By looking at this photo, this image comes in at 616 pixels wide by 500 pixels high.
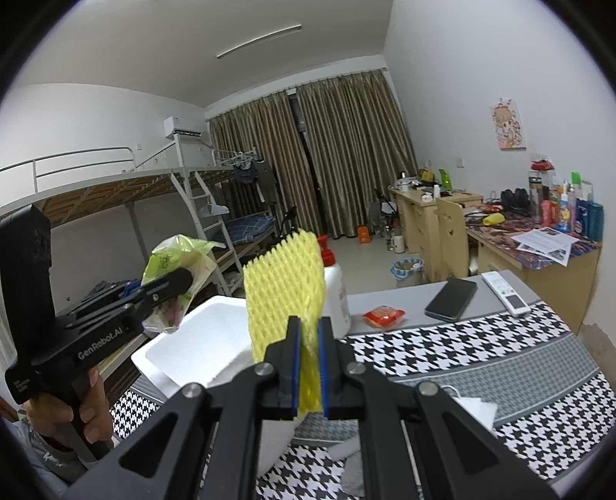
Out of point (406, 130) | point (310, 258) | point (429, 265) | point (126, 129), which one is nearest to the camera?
point (310, 258)

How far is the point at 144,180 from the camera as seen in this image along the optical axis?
1563mm

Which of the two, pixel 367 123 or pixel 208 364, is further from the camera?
pixel 367 123

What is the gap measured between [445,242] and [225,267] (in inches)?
77.63

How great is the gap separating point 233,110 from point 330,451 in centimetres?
463.9

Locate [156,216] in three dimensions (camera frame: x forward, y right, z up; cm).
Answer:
(254.1, -195.4, 58.6)

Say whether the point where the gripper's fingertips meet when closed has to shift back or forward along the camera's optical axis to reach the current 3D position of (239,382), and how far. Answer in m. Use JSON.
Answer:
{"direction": "back", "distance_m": 0.060}

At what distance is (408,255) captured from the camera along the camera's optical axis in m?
2.534

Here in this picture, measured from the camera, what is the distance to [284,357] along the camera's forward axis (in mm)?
83

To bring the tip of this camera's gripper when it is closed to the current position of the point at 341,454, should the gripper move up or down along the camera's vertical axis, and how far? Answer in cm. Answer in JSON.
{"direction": "down", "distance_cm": 19.4}

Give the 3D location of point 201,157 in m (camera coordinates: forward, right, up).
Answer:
(3.552, -1.874, 1.842)

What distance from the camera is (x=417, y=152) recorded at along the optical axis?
3.039 meters

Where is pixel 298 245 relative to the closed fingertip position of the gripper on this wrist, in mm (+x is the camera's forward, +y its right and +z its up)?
(23, -7, 47)

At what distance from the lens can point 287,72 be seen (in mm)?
3107

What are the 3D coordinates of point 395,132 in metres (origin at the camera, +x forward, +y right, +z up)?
(3.176, 1.384, 2.065)

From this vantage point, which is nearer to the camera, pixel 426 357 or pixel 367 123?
pixel 426 357

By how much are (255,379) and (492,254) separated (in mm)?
953

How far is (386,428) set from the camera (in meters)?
0.048

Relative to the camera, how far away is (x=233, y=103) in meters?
3.472

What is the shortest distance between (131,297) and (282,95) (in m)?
4.258

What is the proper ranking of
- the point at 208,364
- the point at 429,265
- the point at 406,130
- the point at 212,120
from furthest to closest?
the point at 212,120, the point at 406,130, the point at 429,265, the point at 208,364

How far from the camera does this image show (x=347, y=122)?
3.272 m

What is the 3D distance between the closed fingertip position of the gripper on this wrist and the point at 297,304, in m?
0.015

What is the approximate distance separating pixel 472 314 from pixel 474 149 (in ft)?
5.756

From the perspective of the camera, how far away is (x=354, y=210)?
149.00 inches

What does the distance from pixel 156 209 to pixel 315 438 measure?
3171 mm

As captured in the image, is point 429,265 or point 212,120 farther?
point 212,120
